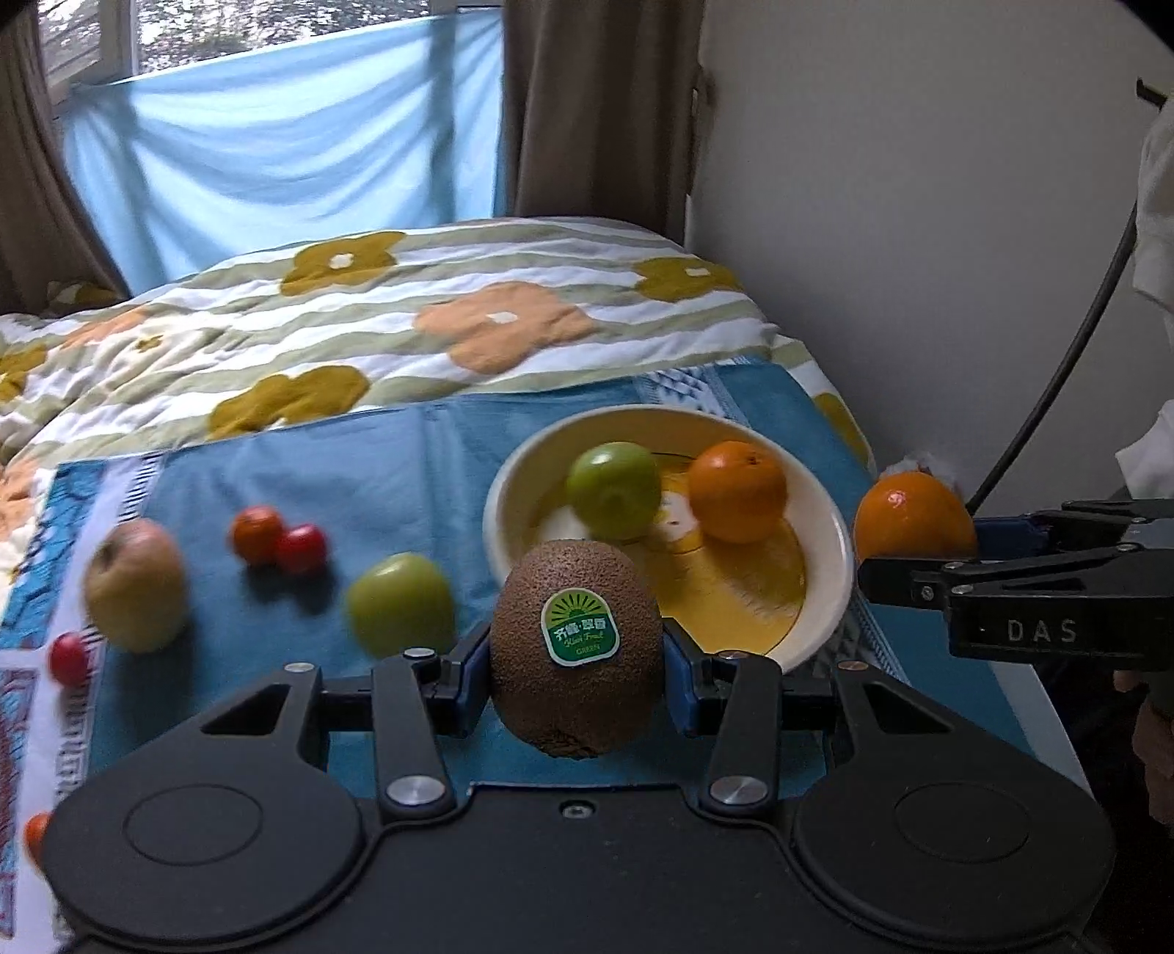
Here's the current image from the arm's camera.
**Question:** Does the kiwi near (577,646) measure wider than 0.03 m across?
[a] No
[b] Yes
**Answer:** [b] Yes

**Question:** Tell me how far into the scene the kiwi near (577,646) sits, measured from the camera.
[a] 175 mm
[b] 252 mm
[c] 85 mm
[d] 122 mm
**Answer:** [d] 122 mm

